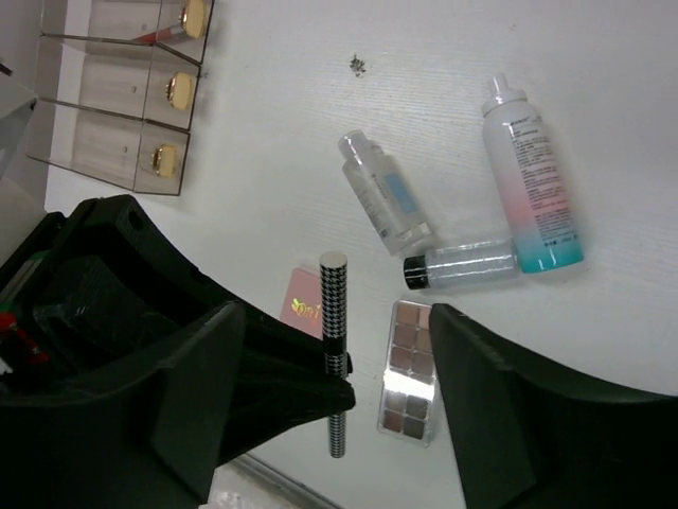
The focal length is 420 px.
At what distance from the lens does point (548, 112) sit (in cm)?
33.1

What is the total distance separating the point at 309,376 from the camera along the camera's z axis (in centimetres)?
16.6

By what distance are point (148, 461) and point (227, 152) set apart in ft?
1.424

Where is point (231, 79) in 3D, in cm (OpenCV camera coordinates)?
(-11.7, -19.5, 46.8)

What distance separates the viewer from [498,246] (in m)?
0.326

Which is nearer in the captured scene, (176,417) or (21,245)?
(176,417)

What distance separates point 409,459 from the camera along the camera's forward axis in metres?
0.393

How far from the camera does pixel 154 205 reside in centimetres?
53.1

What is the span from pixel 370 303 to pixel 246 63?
29.5 centimetres

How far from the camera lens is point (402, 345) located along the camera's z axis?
390 millimetres

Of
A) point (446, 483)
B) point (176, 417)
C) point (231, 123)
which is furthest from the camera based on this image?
point (231, 123)

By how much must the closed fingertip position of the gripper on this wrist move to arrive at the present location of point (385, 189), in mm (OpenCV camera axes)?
(42, -75, 206)

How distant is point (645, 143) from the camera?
0.995ft

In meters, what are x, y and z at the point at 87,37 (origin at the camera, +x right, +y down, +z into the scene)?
(-0.320, -0.277, 0.531)

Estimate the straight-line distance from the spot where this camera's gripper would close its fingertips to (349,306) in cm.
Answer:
26.8

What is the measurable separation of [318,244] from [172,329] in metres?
0.291

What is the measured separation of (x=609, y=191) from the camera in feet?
1.031

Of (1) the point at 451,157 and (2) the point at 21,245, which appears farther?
(1) the point at 451,157

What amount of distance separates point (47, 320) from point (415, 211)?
11.54 inches

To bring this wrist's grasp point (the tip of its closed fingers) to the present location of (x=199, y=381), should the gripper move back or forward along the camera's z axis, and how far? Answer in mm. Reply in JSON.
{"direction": "back", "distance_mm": 44}

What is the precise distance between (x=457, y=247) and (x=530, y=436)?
0.284 m

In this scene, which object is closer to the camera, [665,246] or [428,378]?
[665,246]

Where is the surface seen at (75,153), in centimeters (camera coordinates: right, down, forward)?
(-37.4, -14.3, 59.4)

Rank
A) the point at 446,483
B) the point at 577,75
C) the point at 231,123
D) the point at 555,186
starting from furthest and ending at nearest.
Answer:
the point at 231,123 → the point at 446,483 → the point at 577,75 → the point at 555,186

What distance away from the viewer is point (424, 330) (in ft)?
1.246

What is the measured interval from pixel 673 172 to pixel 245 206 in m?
0.383

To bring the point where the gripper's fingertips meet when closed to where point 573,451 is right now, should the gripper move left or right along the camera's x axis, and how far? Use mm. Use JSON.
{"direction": "right", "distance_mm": 35}
